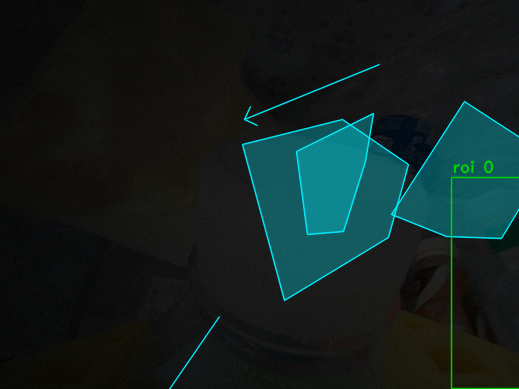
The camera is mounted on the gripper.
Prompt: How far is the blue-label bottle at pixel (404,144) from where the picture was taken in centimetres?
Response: Approximately 31.7 centimetres.

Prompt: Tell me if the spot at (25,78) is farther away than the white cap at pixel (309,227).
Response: Yes.

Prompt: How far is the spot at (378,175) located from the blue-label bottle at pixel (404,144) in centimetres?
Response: Approximately 27.2 centimetres.

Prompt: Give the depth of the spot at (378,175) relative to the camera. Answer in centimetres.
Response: Approximately 7.1 centimetres.

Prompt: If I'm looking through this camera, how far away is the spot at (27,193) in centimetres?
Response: Approximately 27.0 centimetres.

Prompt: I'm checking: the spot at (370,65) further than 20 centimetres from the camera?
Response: Yes.

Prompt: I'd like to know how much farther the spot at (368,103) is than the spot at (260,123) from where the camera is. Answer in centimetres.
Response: Approximately 8.1 centimetres.

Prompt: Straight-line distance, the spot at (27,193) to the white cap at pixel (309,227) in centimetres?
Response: Approximately 28.8 centimetres.

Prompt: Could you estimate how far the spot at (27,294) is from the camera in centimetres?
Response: Approximately 67.7 centimetres.

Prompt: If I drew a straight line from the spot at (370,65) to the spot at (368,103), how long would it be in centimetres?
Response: Approximately 7.1 centimetres.

